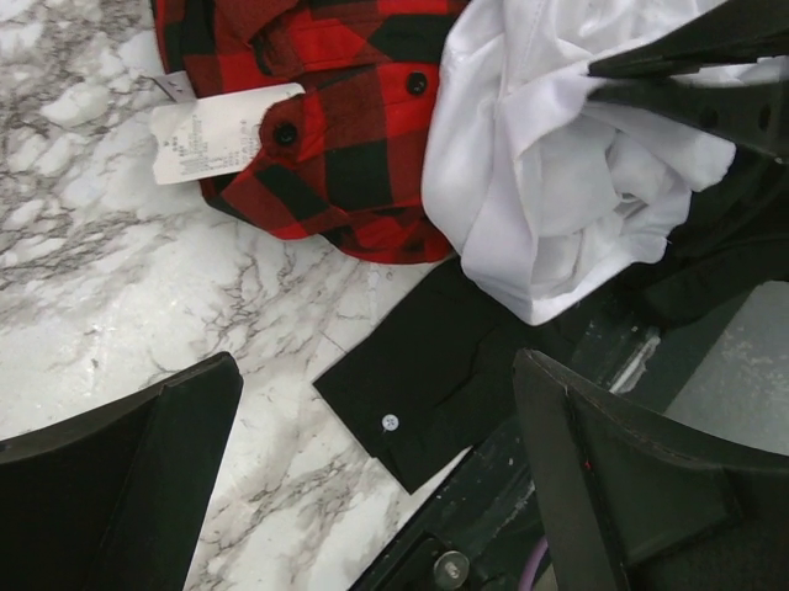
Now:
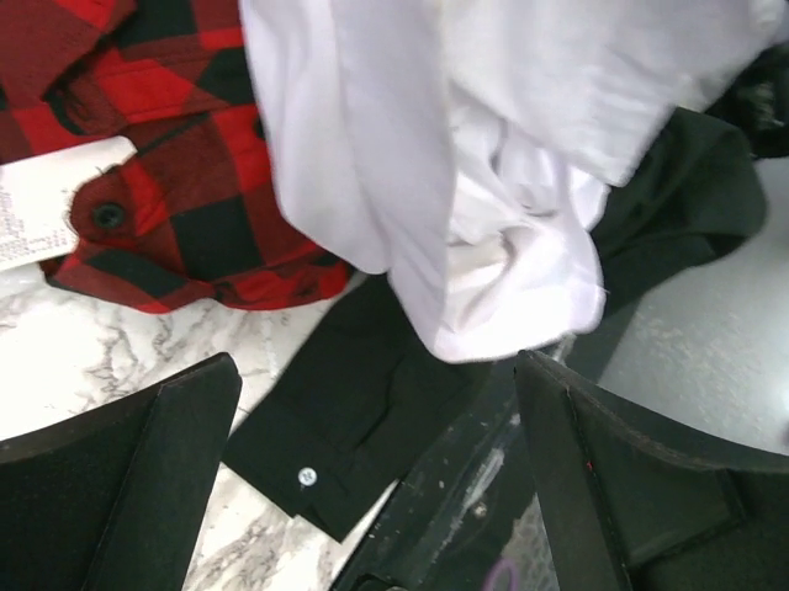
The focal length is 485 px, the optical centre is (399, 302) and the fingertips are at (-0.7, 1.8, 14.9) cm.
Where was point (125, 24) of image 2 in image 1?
out of view
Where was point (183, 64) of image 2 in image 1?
[360, 24]
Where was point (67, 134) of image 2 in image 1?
[257, 75]
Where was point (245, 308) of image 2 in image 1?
[359, 256]
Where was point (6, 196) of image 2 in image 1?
[198, 123]
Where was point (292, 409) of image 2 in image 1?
[384, 358]
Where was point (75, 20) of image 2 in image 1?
out of view
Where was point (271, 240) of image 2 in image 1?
[403, 183]
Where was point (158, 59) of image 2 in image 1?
[341, 19]
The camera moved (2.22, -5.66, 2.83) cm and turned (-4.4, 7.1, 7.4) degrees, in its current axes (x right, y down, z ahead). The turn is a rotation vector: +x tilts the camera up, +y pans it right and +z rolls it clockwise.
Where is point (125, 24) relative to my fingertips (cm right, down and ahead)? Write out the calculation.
Same point in image 1: out of view, so can't triangulate
Depth: about 20.0 cm
Right of the camera: about -11.5 cm
Down from the camera: about -11.6 cm
From the fingertips = (right, down, depth) - fingertips = (-11.5, -11.6, 20.0) - (-0.7, 1.8, 14.9) = (-10.8, -13.4, 5.1) cm
Is that point where the fingertips would close? no
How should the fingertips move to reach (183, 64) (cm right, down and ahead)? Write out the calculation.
Same point in image 1: (360, 24)
Lens distortion: small
Without the rotation = (360, 24) rotated by (4.4, -7.1, -7.4) degrees = (254, -23)
Parallax in y = -23 - 64 = -87 px
Pixels from centre = -23 - 302 = -325 px
Depth = (focal length * move down - pixels from centre * move ahead) / parallax = (485 * (-5.66) - (-325) * 2.83) / (-87) = (-2745.1 - (-919.75)) / (-87) = -1825.35 / (-87) = 21.0 cm
Right of the camera: about -9.5 cm
Down from the camera: about -10.4 cm
From the fingertips = (right, down, depth) - fingertips = (-9.5, -10.4, 21.0) - (-0.7, 1.8, 14.9) = (-8.8, -12.2, 6.1) cm
Is that point where the fingertips would close? no
